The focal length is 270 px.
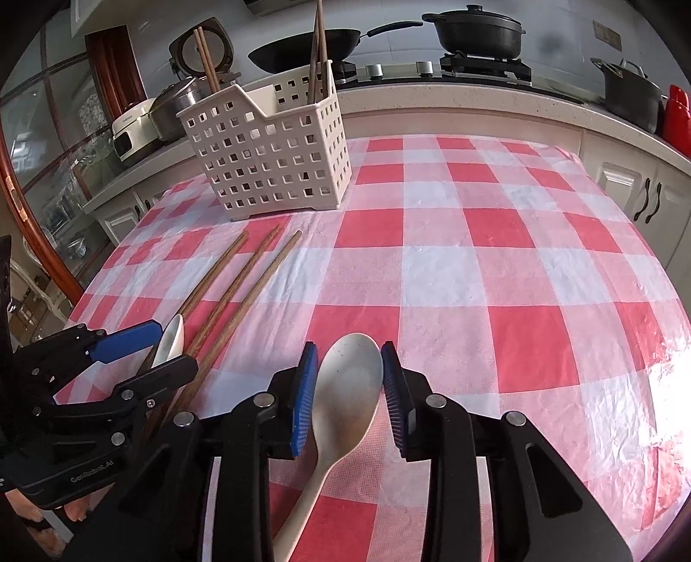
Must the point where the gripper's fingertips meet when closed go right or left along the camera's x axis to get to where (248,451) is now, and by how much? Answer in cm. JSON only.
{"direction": "left", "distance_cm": 2.6}

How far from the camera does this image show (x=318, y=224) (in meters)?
0.244

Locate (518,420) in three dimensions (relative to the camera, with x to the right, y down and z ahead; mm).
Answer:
(53, 42, 62)

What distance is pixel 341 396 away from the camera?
0.119m

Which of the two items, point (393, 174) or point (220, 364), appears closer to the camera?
point (220, 364)

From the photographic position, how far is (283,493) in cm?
9.9

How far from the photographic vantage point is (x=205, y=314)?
0.194 meters

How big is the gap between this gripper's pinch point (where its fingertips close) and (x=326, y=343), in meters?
0.030

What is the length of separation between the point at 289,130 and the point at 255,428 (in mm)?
221

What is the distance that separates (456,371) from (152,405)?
161 mm

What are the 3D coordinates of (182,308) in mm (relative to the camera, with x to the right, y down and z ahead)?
(-142, 19, 197)

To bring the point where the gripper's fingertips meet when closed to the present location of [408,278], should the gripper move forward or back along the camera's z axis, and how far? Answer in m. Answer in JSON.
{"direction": "forward", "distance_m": 0.050}

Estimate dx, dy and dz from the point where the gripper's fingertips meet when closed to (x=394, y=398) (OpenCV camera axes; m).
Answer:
(0.016, 0.004, -0.041)

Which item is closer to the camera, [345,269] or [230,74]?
[345,269]

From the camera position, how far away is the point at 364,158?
346 millimetres

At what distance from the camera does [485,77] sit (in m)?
0.412

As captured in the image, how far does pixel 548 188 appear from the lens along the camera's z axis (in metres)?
0.230

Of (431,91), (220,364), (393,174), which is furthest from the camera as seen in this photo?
(431,91)

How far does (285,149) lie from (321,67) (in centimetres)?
10.3

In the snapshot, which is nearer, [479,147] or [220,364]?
[220,364]

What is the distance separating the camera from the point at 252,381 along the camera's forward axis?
0.478 feet

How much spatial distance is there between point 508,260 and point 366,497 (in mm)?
179

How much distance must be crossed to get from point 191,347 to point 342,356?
11.7 cm

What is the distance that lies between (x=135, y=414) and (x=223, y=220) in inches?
10.40

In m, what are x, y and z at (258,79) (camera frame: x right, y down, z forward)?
(-0.352, -0.820, 0.782)

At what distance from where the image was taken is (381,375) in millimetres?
118

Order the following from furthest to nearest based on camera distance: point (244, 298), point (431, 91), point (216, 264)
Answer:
point (431, 91) > point (216, 264) > point (244, 298)
